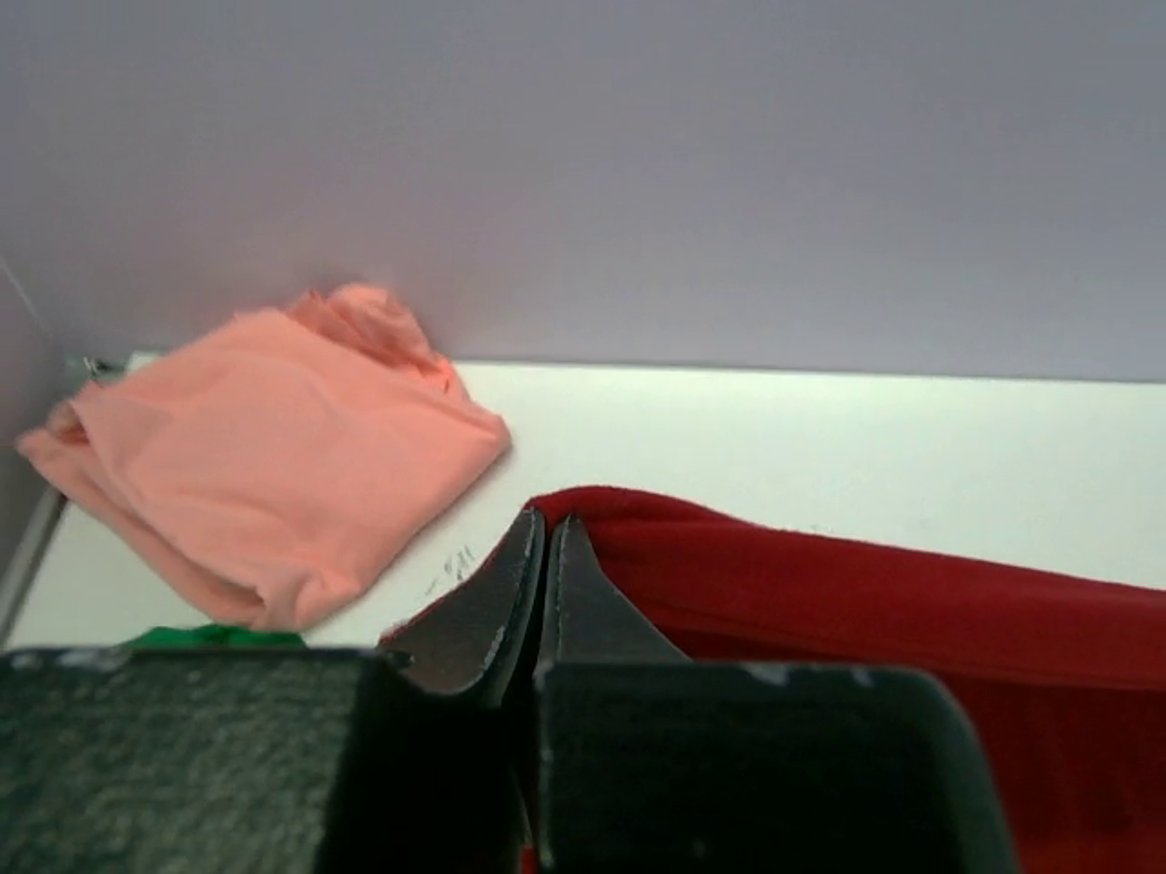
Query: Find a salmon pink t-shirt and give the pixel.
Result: (255, 447)
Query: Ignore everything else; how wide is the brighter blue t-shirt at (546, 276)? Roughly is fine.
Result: can't see any brighter blue t-shirt
